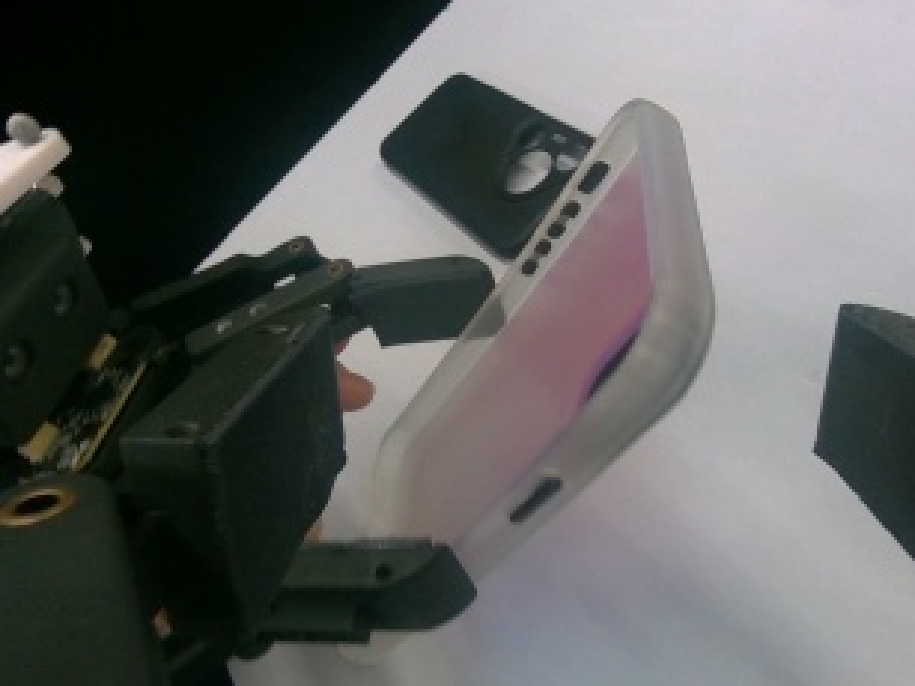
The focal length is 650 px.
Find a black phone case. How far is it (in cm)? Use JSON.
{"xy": [472, 129], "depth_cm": 38.3}
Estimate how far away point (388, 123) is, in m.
0.451
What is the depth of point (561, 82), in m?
0.383
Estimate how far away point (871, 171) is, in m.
0.259
